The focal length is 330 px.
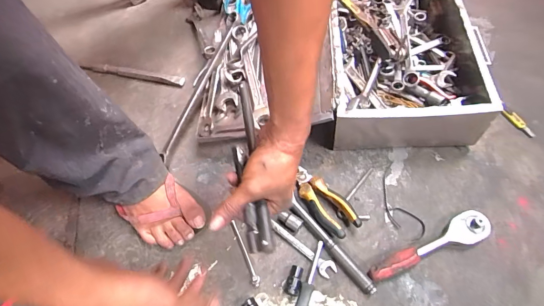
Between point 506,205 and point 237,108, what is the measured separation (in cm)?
47.4

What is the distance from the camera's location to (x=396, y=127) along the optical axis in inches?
23.55

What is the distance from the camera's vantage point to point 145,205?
516mm

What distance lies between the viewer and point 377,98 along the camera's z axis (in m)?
0.591

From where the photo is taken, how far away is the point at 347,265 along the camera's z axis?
496 millimetres

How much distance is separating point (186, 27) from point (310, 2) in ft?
1.963

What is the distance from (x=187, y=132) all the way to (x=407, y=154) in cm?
40.6

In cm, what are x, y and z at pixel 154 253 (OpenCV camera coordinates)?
(-18.7, 16.0, 52.8)

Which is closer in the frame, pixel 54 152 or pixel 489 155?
pixel 54 152

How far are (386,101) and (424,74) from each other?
0.097m

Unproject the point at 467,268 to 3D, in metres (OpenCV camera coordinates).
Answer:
(0.293, 0.174, 0.499)

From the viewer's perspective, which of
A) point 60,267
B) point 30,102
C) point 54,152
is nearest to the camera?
point 60,267

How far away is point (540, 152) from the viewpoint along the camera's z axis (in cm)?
58.8

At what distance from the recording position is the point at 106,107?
0.447 meters

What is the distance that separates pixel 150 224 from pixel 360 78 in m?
0.444

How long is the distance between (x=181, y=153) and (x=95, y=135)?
185mm

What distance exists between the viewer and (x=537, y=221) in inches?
21.22

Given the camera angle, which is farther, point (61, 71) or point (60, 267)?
point (61, 71)

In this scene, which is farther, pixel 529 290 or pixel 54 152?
pixel 529 290

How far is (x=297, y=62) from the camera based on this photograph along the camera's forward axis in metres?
0.299

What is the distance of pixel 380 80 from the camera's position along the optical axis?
0.614 meters

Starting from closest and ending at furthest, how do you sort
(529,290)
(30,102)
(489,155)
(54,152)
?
(30,102) < (54,152) < (529,290) < (489,155)

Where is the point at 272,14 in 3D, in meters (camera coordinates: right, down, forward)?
(0.000, -0.118, 0.283)
